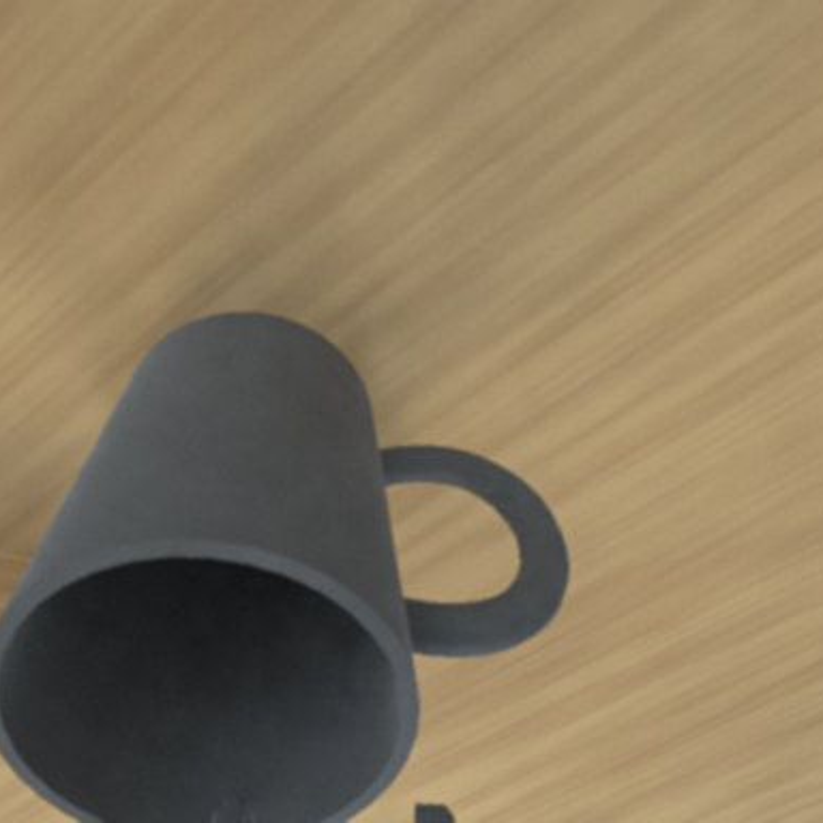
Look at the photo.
Question: what's the in-plane offset to the point at column 322, row 67 from the tool tip's line
In centimeters, please. Just the number. Positive means right and down.
Answer: -0.4, -10.6

Question: How far do the fingertips need to slide left or right to match up with the mug (centimeters)? Just the number. Use signs: + is right.
Answer: -2.3

Question: Would lining up on the point at column 515, row 680 mean heading right? (Y/N)
Answer: Y

